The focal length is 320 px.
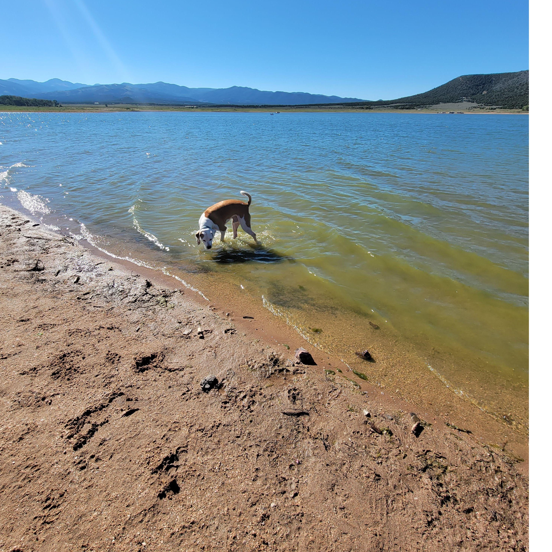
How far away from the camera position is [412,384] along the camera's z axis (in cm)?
451

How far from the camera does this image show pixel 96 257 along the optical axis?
24.1 ft

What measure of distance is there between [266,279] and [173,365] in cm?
342

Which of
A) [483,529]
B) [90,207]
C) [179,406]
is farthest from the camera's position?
[90,207]

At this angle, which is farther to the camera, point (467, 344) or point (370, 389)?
point (467, 344)

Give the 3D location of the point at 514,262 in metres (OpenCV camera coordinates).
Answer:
(5.65, -0.33, 8.23)

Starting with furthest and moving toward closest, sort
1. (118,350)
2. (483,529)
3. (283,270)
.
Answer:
(283,270) > (118,350) > (483,529)

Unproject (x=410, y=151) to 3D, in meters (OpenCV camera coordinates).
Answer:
(11.36, -10.66, 28.39)

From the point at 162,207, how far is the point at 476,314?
33.9 ft

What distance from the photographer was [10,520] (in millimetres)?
2282

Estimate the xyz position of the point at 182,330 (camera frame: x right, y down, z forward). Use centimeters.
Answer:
(-144, 82, 482)

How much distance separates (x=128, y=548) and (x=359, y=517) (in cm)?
174

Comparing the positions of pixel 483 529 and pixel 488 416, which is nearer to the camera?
pixel 483 529

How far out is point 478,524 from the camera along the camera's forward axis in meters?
2.78

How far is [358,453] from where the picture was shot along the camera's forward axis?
10.5 ft

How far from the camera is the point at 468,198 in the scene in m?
13.6

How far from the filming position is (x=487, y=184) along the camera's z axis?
1618 cm

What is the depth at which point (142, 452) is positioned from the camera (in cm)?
288

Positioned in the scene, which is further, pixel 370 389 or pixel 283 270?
pixel 283 270

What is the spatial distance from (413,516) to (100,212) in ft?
39.4

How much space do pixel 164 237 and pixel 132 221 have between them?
1975 millimetres

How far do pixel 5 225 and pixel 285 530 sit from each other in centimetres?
1081

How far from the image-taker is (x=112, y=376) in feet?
12.1
